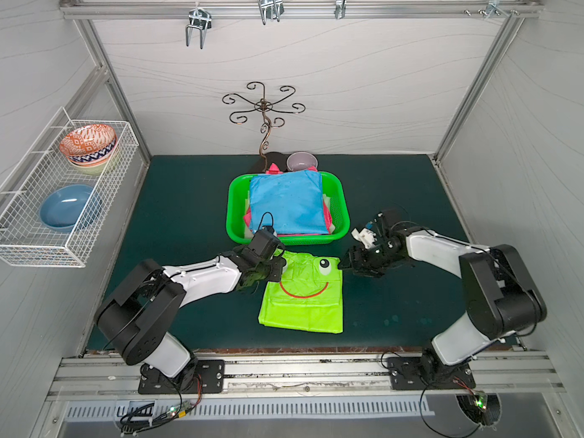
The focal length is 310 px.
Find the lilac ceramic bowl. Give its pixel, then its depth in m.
(295, 161), 1.153 m
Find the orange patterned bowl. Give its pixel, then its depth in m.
(88, 145), 0.750 m
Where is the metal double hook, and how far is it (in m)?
(201, 19), 0.797 m
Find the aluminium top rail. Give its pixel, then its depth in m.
(67, 9), 0.777 m
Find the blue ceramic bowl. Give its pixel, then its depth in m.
(60, 209), 0.668 m
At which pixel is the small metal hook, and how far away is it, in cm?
(340, 10), 79.3 cm
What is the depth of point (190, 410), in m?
0.710
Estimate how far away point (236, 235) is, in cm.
90.6
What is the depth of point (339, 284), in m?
0.879
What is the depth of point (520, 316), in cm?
46.3
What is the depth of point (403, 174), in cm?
120.9
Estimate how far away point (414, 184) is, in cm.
116.2
